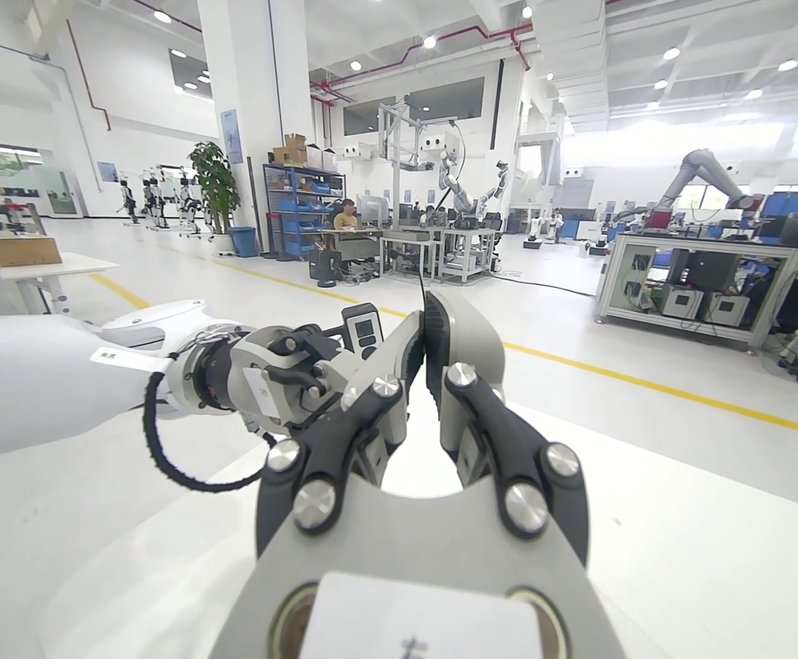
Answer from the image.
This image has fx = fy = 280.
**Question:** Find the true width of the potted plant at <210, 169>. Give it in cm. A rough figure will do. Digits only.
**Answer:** 57

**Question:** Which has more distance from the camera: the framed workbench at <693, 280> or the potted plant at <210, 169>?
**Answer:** potted plant

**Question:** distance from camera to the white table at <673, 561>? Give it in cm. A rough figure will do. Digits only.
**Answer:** 34

